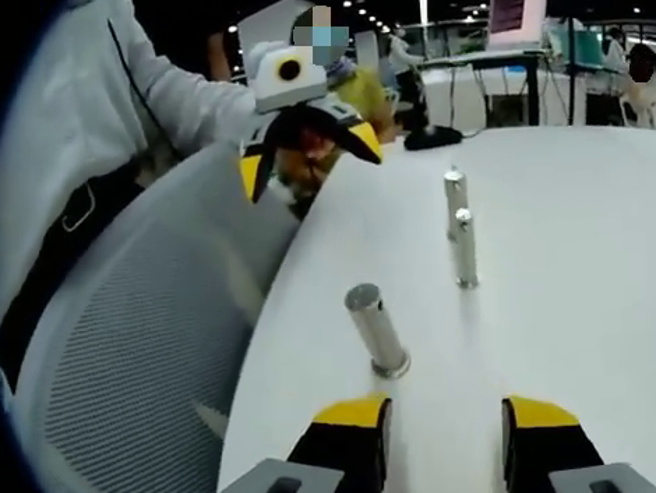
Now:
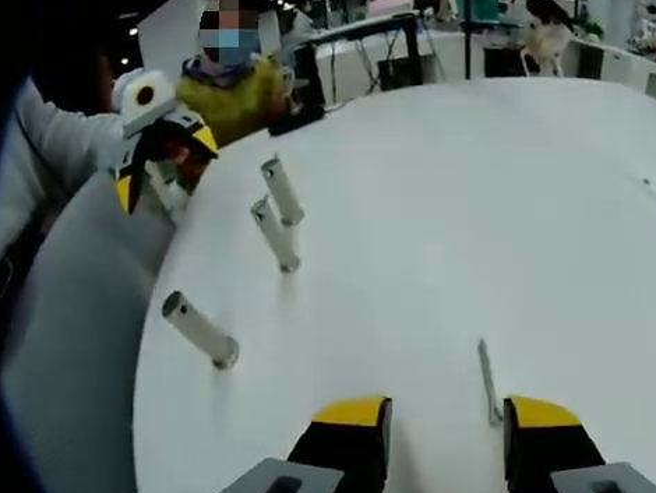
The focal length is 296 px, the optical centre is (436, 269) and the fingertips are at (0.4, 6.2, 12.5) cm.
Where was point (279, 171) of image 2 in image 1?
[463, 185]
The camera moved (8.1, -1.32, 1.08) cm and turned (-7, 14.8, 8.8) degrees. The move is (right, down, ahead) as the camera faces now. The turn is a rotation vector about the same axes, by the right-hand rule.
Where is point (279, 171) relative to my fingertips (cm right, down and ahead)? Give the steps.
Match in image 1: (463, 185)
Lens distortion: too large to triangulate
Estimated depth ≈ 21.9 cm
Right of the camera ≈ -13.5 cm
Down from the camera ≈ -8.4 cm
Offset = (right, down, depth) - fingertips = (-13.5, -8.4, 21.9) - (0.4, 6.2, 12.5) = (-13.9, -14.6, 9.4) cm
Between the fingers? no
